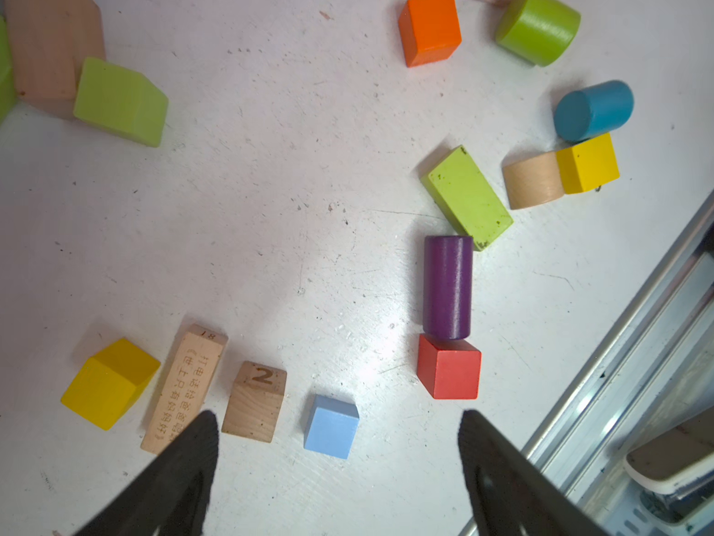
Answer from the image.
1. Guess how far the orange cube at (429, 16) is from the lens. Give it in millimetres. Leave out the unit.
179
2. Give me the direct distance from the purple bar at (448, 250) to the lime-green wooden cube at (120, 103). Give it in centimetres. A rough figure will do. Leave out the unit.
19
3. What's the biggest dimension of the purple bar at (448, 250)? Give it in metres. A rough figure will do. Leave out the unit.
0.06
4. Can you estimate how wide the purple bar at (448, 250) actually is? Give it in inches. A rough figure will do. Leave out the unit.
1
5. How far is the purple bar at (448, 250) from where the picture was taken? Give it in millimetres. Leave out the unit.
184
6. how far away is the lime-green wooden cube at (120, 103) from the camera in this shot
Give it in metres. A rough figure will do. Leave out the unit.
0.16
